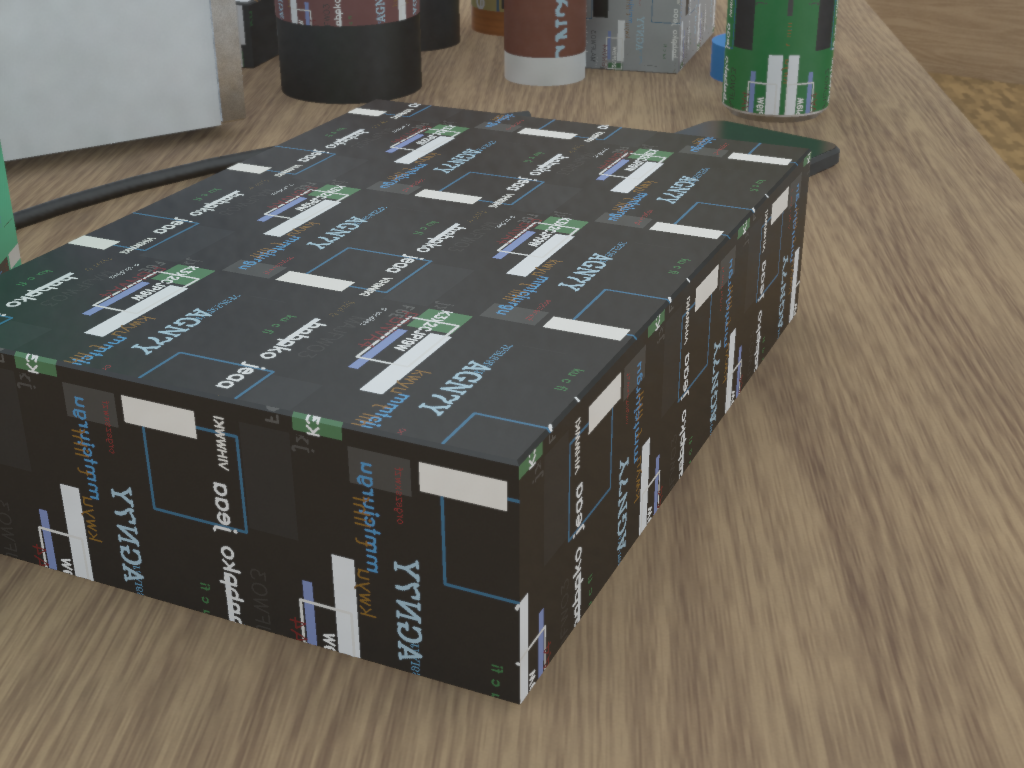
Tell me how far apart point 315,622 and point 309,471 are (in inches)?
1.49

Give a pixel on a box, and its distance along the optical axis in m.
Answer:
(395, 377), 0.294 m

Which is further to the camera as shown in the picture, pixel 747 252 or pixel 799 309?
pixel 799 309

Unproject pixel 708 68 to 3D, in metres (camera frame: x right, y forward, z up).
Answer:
(0.111, 0.789, 0.179)

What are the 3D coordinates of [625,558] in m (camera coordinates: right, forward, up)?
(0.027, 0.336, -0.042)

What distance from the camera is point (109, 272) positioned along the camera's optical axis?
0.351 meters

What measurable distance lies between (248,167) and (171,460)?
15.5cm

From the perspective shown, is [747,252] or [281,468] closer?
[281,468]

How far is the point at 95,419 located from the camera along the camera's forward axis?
1.000ft

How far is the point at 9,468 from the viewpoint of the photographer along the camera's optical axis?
1.062 feet

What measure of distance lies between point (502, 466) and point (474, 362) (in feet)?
0.143

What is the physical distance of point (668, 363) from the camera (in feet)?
1.115

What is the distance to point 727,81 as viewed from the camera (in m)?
0.692

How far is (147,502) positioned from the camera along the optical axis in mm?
308

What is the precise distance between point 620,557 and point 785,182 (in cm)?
14.6

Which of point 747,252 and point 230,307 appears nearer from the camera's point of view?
point 230,307

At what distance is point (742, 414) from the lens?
404 millimetres

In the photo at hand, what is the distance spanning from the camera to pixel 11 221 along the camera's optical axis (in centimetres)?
41.6
